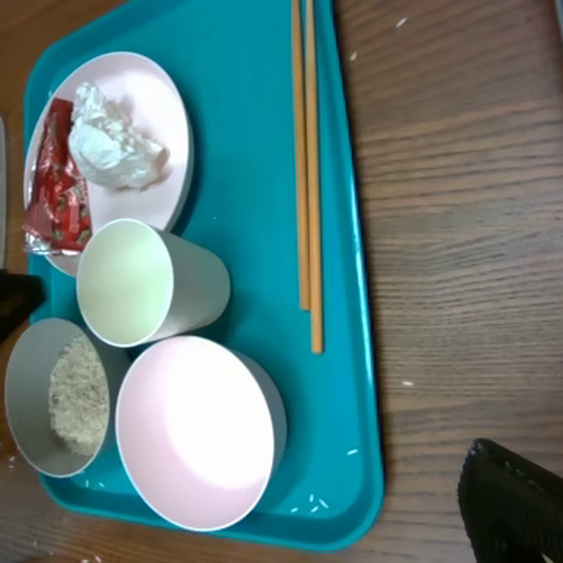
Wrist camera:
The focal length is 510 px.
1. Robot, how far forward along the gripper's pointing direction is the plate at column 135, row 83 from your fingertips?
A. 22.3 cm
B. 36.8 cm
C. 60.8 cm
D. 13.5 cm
B
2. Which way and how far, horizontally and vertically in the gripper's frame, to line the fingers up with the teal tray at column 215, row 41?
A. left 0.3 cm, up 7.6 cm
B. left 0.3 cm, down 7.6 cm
A
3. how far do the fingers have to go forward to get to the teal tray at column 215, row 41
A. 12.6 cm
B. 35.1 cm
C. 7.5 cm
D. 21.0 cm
B
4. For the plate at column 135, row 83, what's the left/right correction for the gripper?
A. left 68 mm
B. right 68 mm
A
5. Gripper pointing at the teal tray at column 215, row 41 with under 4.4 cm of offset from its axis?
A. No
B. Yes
A
